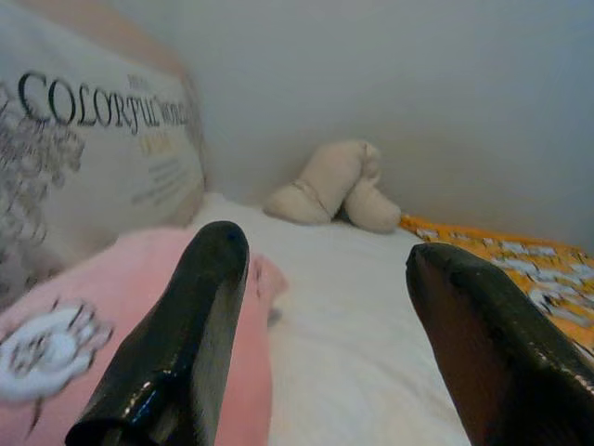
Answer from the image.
The distance from the camera to point (28, 113) comes out to 44.5 centimeters.
Seen from the camera, point (469, 330) lies at a depth of 7.1 centimeters.
In camera coordinates, point (380, 413) has a depth of 43.3 centimeters.
From the lens, point (90, 119) is about 57.7 centimeters away.
Point (42, 272) sits 42.5 centimeters from the camera.
